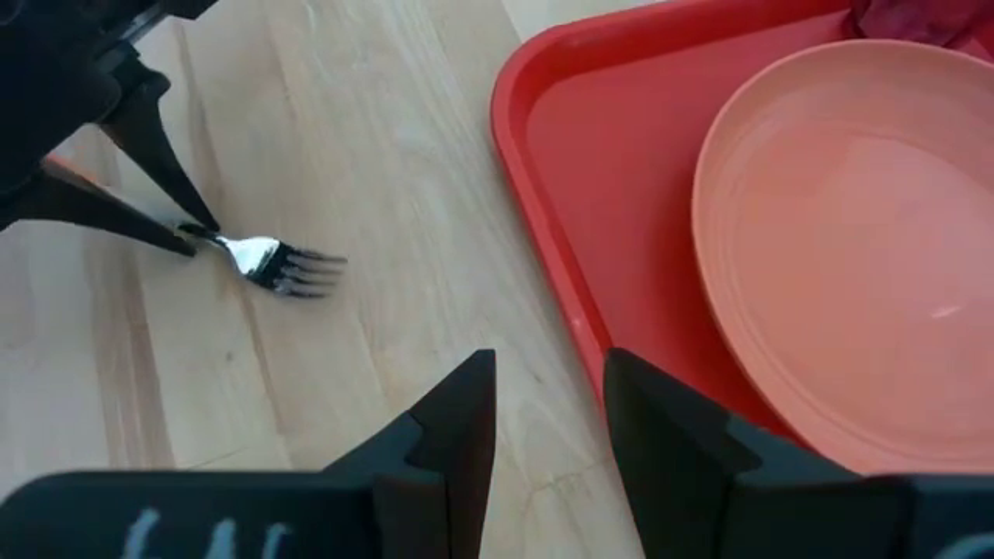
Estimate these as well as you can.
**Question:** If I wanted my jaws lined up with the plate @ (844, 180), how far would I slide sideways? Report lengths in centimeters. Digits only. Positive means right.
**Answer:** +18.1

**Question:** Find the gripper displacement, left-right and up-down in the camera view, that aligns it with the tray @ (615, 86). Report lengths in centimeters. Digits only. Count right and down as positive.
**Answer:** (+5.7, -6.0)

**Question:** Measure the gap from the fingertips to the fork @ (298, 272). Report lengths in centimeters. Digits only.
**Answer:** 17.6

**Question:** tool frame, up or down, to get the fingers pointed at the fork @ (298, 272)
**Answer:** down

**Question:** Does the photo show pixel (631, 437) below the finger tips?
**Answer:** yes

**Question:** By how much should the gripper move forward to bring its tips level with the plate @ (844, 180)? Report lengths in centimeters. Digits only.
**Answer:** 18.2

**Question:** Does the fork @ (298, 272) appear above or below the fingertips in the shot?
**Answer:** above

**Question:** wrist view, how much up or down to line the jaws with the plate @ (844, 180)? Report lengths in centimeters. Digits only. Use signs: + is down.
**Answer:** -1.1

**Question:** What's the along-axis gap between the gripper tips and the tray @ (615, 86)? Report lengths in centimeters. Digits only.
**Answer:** 21.8

